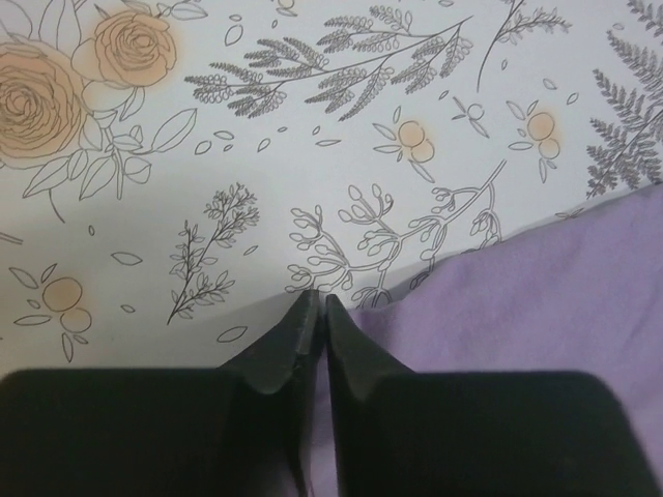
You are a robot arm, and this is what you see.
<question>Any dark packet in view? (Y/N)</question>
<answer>N</answer>
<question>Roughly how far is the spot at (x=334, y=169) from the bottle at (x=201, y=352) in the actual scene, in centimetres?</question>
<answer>I don't see a bottle.</answer>
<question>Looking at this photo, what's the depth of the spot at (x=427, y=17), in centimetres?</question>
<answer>15.8 cm</answer>
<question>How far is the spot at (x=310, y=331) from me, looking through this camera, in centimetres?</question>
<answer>11.3 cm</answer>
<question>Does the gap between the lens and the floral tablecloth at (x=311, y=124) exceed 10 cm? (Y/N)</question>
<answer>Y</answer>
